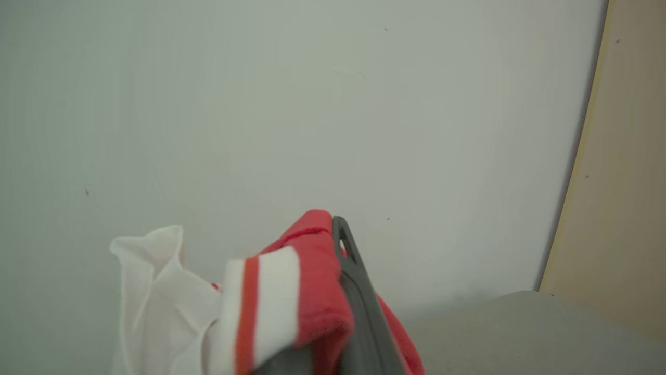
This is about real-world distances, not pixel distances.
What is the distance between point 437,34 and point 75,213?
27.78 inches

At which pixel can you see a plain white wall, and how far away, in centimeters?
(333,104), 46.1 centimeters

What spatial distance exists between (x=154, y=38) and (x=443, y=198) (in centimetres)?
62.3

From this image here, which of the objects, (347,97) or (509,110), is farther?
(509,110)

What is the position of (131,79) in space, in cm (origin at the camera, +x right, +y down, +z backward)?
(-28.0, -18.2, -34.6)

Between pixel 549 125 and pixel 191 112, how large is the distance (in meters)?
0.911

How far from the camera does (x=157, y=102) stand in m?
0.364

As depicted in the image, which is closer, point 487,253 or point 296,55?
point 296,55

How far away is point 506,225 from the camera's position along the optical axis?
0.730 m

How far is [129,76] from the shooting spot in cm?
34.4

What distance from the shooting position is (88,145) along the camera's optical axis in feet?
1.126

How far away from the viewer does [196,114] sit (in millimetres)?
386

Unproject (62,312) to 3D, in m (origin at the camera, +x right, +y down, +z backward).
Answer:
(-0.414, 0.161, -0.370)

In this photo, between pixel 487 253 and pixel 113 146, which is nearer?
pixel 113 146

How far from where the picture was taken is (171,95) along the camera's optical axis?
0.369m

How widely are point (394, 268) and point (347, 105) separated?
37.9 centimetres

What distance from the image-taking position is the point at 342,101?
1.527 feet

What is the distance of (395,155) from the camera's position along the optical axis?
1.752 ft
